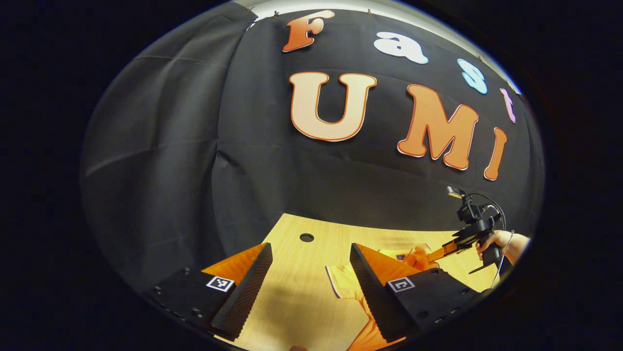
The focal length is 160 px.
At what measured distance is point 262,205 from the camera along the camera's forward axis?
691mm

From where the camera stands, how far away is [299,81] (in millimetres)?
515

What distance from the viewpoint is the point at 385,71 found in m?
0.398

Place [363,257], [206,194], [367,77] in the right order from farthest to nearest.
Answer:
1. [206,194]
2. [367,77]
3. [363,257]

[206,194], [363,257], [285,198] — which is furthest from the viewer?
[285,198]

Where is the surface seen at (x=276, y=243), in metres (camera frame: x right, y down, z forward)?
(-0.130, 0.272, 0.523)

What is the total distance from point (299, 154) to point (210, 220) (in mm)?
532

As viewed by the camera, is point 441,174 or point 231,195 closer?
point 441,174

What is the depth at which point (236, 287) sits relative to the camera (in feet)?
0.212

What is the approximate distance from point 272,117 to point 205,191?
1.477 feet

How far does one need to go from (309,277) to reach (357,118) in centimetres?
62.0

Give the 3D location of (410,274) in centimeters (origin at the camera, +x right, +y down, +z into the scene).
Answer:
(7.0, 7.6, 7.3)

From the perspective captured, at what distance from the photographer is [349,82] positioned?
1.502 ft

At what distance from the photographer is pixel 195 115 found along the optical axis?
40.6 cm

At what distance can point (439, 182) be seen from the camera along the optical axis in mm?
499

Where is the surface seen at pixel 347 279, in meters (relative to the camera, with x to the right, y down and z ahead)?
(0.110, 0.342, 0.368)

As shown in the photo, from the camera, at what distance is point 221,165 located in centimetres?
58.8

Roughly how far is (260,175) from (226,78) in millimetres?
515

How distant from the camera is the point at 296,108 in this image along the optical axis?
1.861 feet

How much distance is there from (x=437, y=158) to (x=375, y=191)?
12.42 inches

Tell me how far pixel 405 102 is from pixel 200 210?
0.942 m

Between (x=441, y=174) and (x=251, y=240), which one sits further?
(x=251, y=240)

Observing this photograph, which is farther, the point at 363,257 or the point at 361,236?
the point at 361,236
